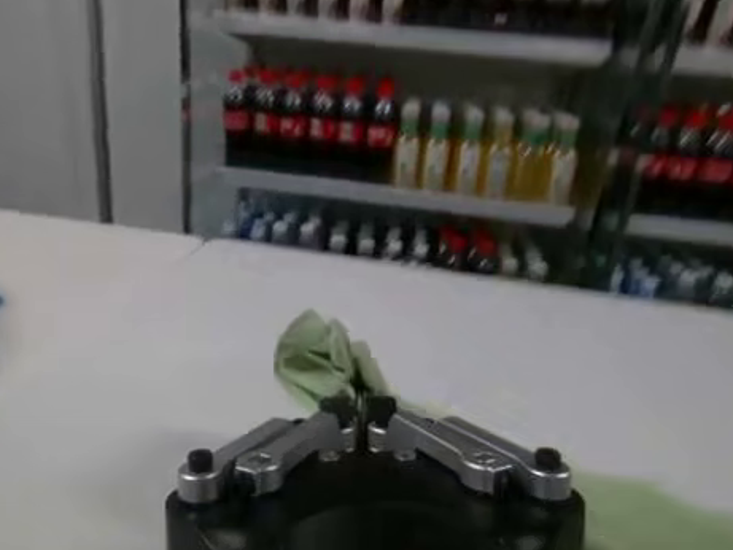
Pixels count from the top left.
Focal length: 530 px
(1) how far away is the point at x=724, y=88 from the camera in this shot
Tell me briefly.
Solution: Roughly 144 centimeters from the viewpoint.
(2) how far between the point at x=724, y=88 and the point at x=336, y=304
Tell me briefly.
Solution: Looks like 144 centimeters.
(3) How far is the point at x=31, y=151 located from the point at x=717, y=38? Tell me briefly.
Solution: Best guess: 221 centimeters.
